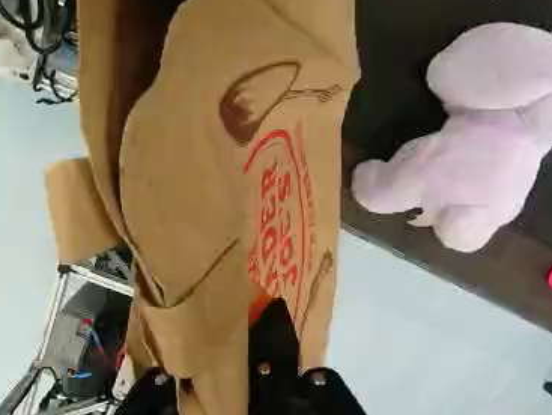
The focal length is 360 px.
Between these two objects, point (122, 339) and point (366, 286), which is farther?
point (366, 286)

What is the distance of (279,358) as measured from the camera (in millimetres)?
134

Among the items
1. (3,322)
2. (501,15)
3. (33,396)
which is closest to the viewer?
(501,15)

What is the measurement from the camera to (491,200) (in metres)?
0.443

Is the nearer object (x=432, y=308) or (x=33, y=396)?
(x=33, y=396)

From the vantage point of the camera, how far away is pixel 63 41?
0.680 meters

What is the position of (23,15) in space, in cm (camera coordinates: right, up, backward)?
(-46.4, 35.2, -62.6)

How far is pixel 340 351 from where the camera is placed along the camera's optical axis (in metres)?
1.421

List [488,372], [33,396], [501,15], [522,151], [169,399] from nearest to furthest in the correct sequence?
[169,399], [522,151], [501,15], [33,396], [488,372]

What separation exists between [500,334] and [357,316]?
0.578 meters

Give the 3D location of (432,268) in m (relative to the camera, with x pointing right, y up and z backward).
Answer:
(0.257, -0.104, -0.623)

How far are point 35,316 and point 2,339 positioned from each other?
18.2 centimetres

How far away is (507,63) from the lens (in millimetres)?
395

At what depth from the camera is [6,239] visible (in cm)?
117.9

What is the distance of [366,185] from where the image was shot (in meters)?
0.528

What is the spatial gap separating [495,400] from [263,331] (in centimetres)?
185.2

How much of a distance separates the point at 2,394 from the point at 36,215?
82.0cm

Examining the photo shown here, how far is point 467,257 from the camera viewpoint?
0.628 metres

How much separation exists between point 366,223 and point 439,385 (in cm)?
126.9

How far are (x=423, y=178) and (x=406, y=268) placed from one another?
3.187 feet

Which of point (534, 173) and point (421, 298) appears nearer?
point (534, 173)

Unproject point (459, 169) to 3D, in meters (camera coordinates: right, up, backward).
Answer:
(0.211, 0.042, -0.446)

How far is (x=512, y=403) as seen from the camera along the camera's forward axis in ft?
5.148
